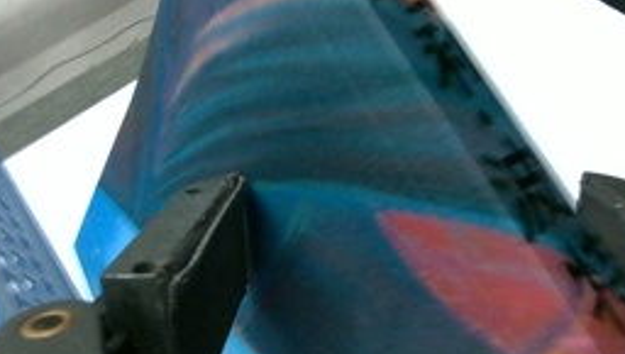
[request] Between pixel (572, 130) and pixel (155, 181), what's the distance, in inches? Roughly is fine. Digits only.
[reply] 10
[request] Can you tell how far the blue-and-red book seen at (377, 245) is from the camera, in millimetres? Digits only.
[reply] 65
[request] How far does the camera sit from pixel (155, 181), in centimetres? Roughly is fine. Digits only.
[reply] 14
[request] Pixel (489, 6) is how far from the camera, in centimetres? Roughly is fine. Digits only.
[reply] 37
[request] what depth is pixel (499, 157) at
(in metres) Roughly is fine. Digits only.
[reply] 0.05
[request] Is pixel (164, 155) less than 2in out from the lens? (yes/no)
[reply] No.
